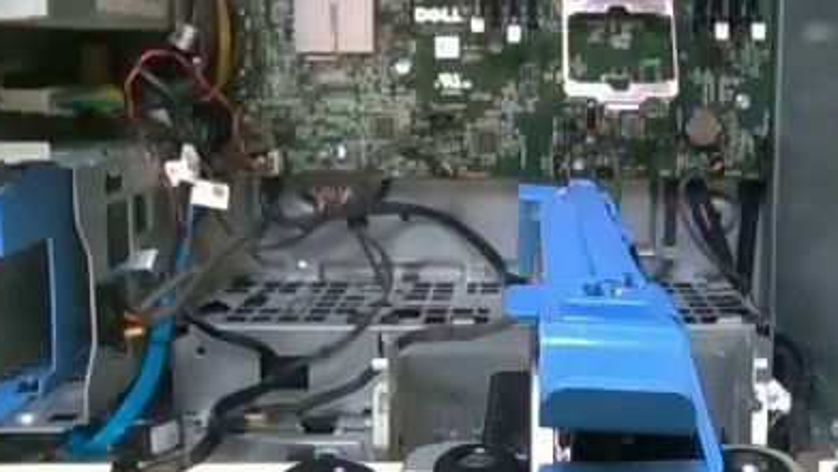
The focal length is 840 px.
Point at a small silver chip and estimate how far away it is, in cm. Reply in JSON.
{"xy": [335, 5], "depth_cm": 46.7}
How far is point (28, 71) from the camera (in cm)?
40.3
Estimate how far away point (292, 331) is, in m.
0.409
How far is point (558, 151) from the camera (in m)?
0.486
